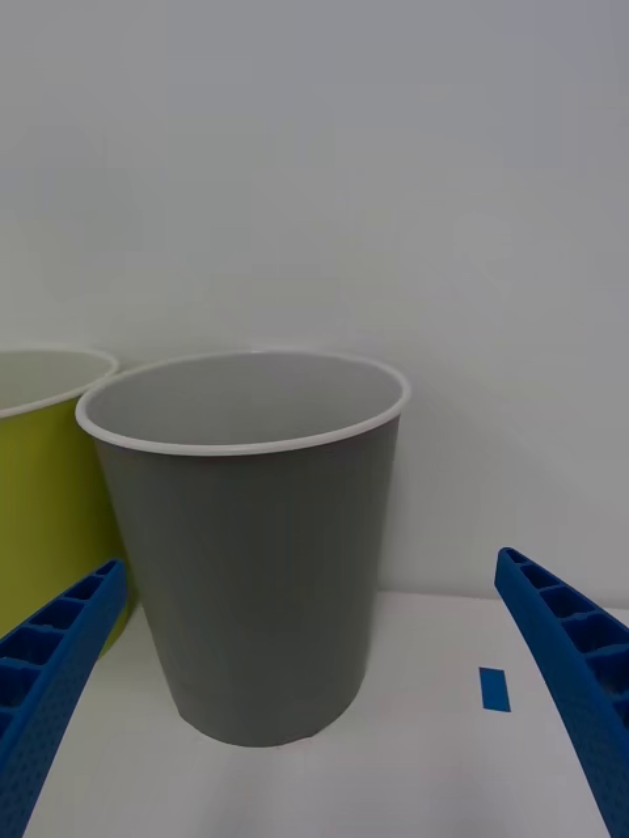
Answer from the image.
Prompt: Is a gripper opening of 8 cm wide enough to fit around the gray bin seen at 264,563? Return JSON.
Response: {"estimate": false}

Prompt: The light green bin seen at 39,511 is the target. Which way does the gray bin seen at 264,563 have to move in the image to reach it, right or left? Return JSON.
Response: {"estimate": "left"}

